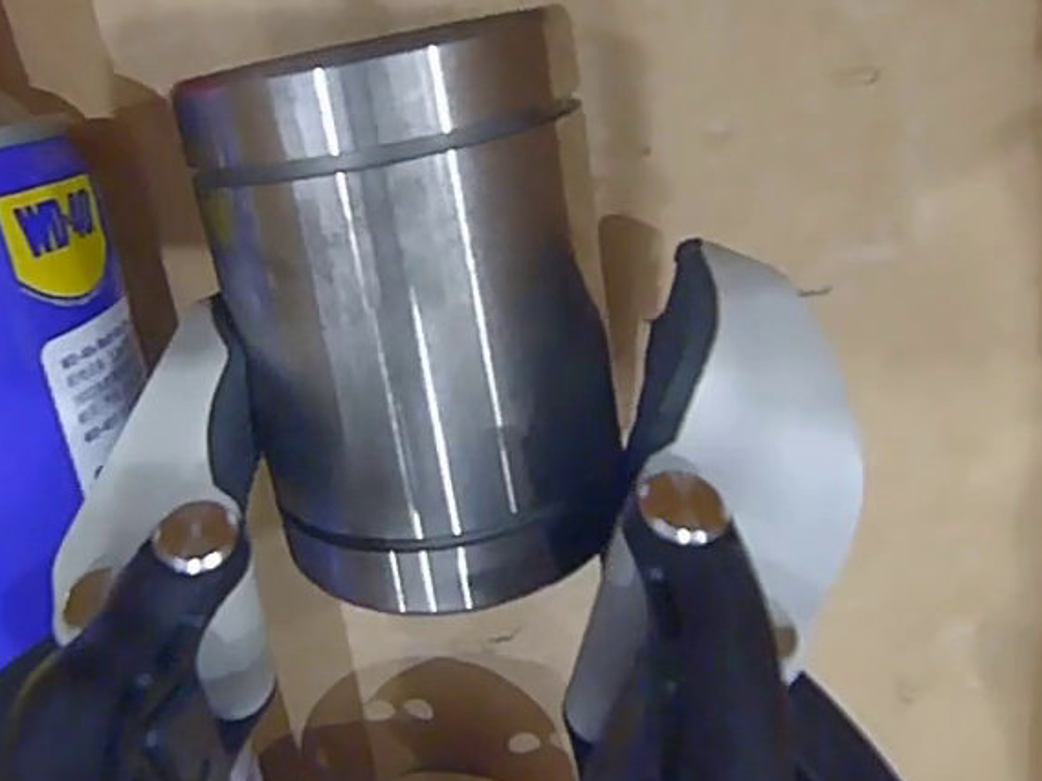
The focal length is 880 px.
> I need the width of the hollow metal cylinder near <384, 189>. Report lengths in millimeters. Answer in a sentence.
For the hollow metal cylinder near <384, 189>, the width is 43 millimeters.
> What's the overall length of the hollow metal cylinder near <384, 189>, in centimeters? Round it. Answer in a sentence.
At full length, the hollow metal cylinder near <384, 189> measures close to 7 centimeters.
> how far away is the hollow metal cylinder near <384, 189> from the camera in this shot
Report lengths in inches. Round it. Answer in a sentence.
Relative to the camera, the hollow metal cylinder near <384, 189> sits at a depth of 4 inches.
